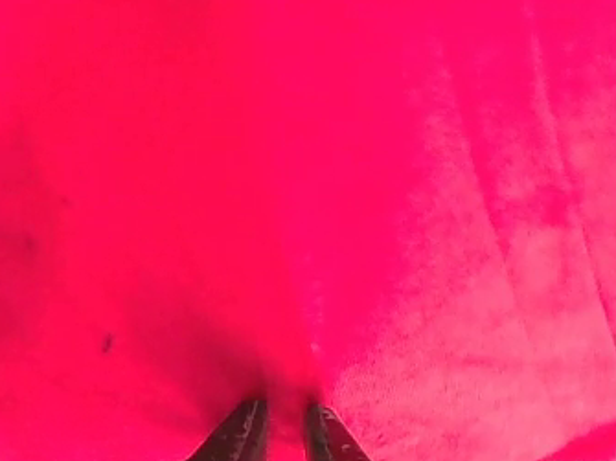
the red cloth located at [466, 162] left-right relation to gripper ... right
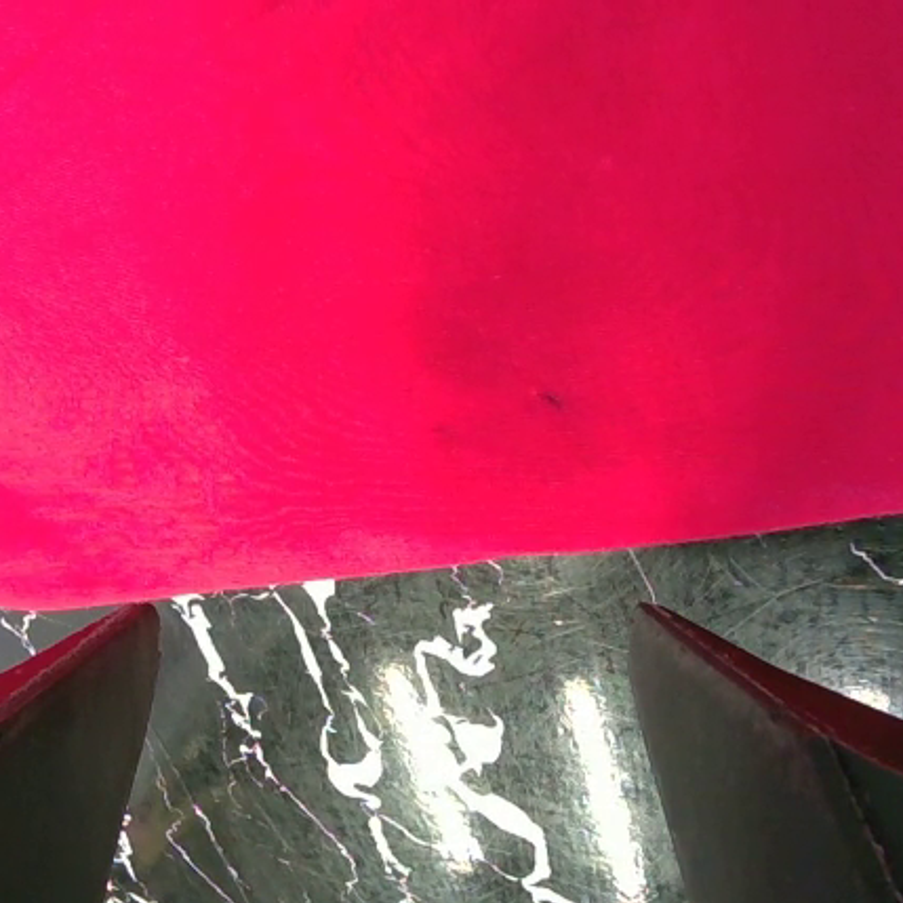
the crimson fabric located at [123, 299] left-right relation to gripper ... left
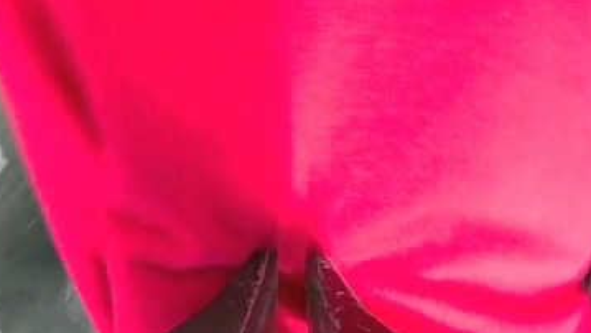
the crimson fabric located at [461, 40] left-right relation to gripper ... right
